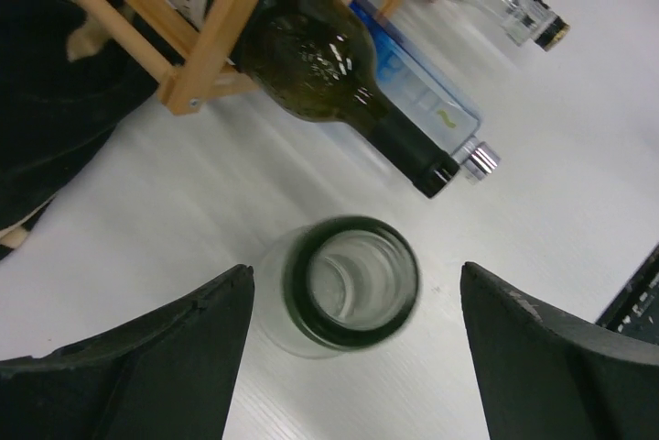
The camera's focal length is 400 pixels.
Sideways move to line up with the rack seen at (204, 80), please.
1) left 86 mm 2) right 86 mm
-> 1) left 86 mm
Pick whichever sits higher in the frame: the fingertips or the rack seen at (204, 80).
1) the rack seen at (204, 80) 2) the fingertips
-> 1) the rack seen at (204, 80)
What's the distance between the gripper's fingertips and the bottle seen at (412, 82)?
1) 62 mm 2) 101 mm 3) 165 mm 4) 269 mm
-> 4) 269 mm
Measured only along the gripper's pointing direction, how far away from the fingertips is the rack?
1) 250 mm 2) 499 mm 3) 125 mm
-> 3) 125 mm
